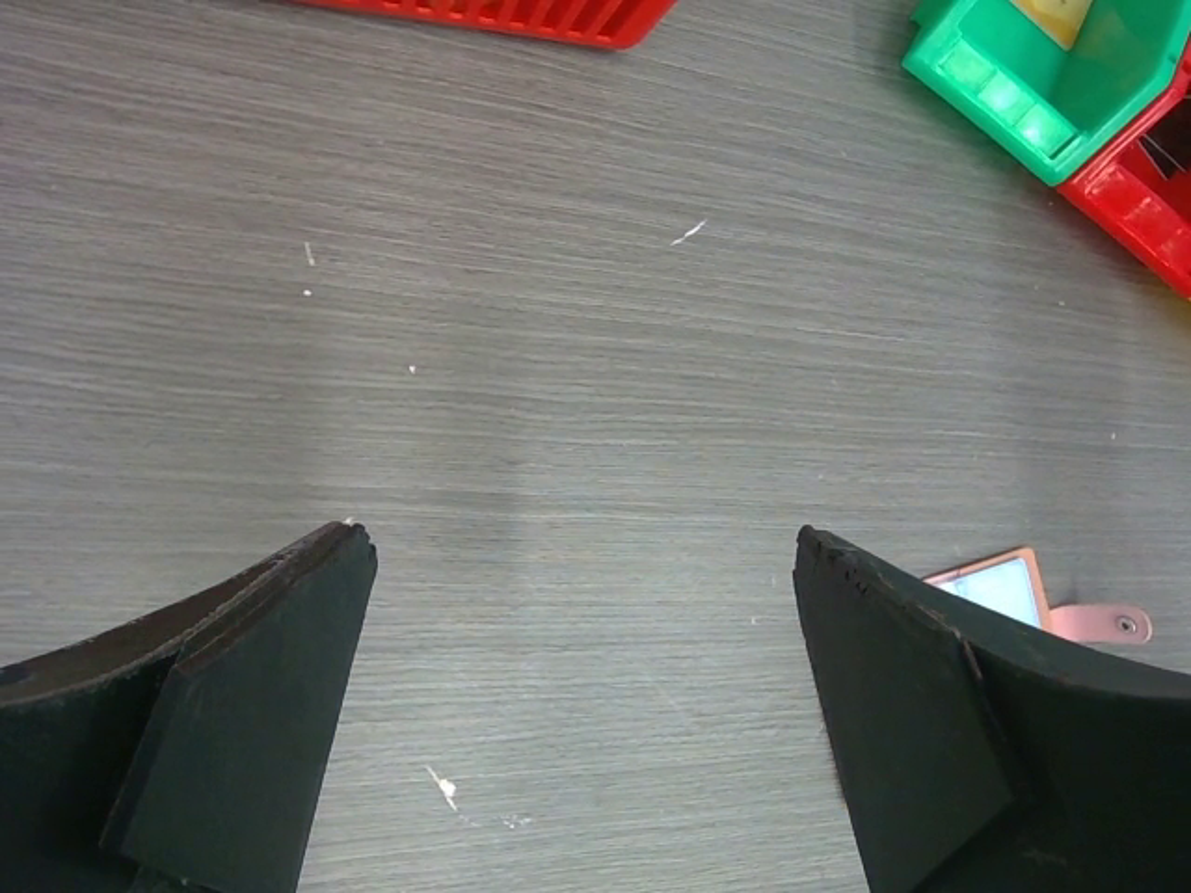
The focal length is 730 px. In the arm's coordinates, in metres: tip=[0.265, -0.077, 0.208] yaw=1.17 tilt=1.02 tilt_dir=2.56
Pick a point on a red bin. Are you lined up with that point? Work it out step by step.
Red bin: pixel (1136, 185)
Where the gripper would land, going straight down: (460, 539)
Gap right in the picture: about 0.375 m
Gap up in the picture: about 0.202 m
Picture right, in the arm's axes = (cos(yaw), sin(yaw)) = (cos(1.17), sin(1.17)) = (0.390, 0.921)
Picture up, in the arm's axes = (-sin(yaw), cos(yaw)) = (-0.921, 0.390)
Move = gap right * picture right + gap up * picture up = 0.375 * (0.390, 0.921) + 0.202 * (-0.921, 0.390) = (-0.040, 0.424) m
Target = tip + move = (0.265, -0.077) + (-0.040, 0.424) = (0.225, 0.347) m
Length of the move = sqrt((-0.040)^2 + 0.424^2) = 0.426 m
Lined up (within 0.02 m)? 0.426 >= 0.02, so no
